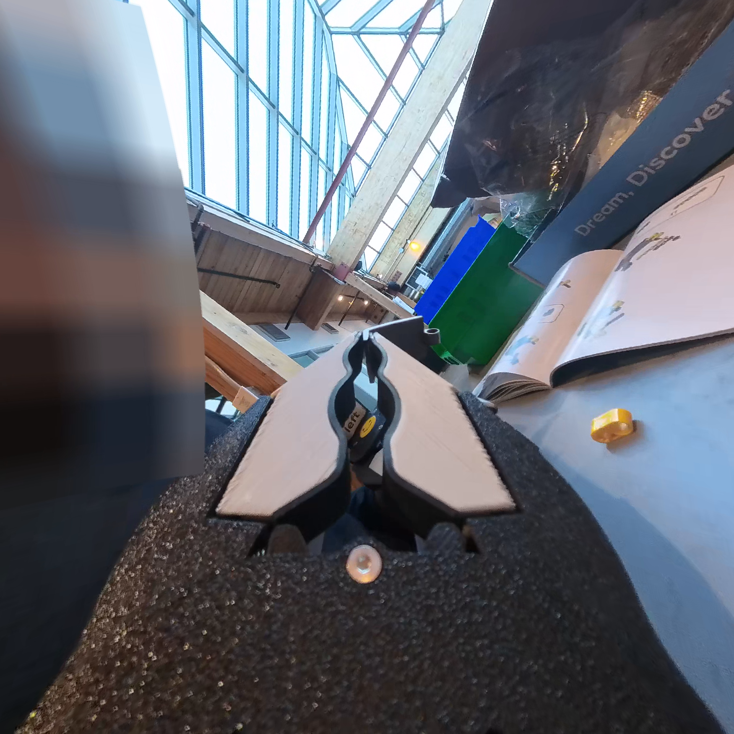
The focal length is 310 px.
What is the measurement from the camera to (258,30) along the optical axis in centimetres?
417.4

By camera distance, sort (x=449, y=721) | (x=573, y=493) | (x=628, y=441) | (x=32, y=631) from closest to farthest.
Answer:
(x=449, y=721) → (x=573, y=493) → (x=628, y=441) → (x=32, y=631)

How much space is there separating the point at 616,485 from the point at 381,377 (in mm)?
92

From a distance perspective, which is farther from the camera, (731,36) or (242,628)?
(731,36)

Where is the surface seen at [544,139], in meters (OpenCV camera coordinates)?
(0.173, -0.222, 0.301)

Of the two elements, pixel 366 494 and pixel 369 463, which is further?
pixel 366 494

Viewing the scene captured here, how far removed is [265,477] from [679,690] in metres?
0.07

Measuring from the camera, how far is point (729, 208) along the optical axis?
0.14 meters

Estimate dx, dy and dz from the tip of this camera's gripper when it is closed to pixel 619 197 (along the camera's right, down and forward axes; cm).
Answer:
(20.4, -12.3, 9.5)

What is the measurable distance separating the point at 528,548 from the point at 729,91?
11.15 inches

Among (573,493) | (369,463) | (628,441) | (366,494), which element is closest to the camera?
(573,493)

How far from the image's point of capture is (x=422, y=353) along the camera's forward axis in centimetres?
29.5

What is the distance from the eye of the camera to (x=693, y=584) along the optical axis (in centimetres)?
7.2

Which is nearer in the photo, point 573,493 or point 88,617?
point 573,493

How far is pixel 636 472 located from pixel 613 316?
0.09 metres

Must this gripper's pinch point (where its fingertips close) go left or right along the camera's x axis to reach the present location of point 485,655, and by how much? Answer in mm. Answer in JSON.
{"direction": "right", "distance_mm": 17}

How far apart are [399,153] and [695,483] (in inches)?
234.84

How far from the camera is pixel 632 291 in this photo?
6.40 inches

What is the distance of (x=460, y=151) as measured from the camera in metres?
0.34

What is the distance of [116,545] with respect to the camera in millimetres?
197

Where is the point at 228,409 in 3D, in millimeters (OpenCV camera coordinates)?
(-1468, 452, 3263)

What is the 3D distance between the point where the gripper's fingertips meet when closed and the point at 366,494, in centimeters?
23.2

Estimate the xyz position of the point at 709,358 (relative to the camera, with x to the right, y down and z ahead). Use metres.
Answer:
(0.121, -0.003, 0.109)

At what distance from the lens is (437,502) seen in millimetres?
65

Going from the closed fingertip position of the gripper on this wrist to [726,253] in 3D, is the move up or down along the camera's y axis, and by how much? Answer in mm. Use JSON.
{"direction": "up", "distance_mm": 33}

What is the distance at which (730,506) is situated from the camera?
0.246ft

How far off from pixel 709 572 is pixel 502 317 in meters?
0.41
